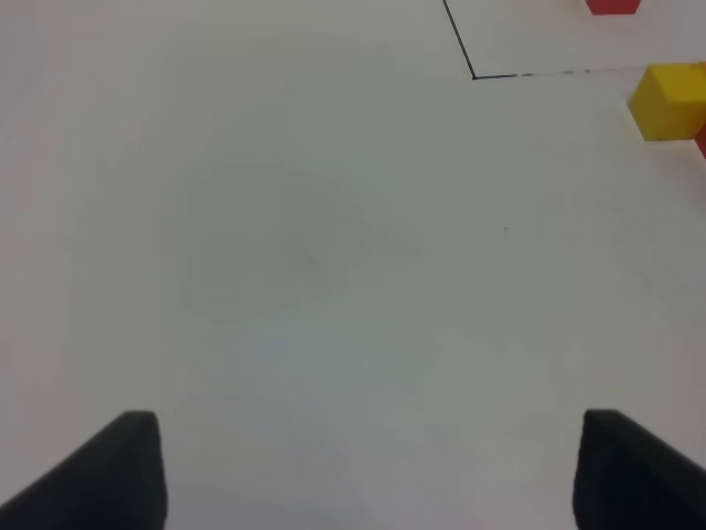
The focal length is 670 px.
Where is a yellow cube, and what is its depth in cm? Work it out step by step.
Position in the image: (667, 104)
Edge pixels: (667, 64), (667, 139)
Span in the image = 139 - 64 = 75 px
Real span ≈ 5.3 cm
Distance = focal length × real span / span in the image = 670 × 5.3 / 75 = 47.3 cm
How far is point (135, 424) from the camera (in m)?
0.115
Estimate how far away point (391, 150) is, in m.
0.471
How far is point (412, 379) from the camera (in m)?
0.370
